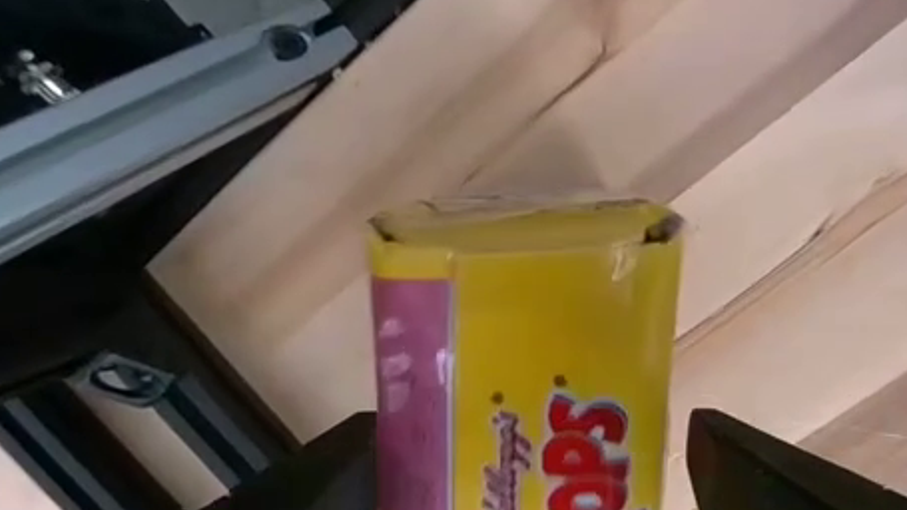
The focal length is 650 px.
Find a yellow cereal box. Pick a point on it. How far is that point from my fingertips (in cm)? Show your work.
Where the fingertips would meet: pixel (544, 435), depth ≈ 10.9 cm
Yellow cereal box: pixel (523, 287), depth ≈ 8.6 cm
Ahead = object depth − fingertip depth = 8.6 − 10.9 = -2.3 cm
Right of the fingertips ≈ -0.5 cm
Down from the fingertips ≈ -2.3 cm
Total distance = √(ahead² + right² + down²) = √((-2.3)² + (-0.5)² + (-2.3)²) = 3.3 cm
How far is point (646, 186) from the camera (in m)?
0.202
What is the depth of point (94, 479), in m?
0.223
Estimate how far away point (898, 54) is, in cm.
18.7
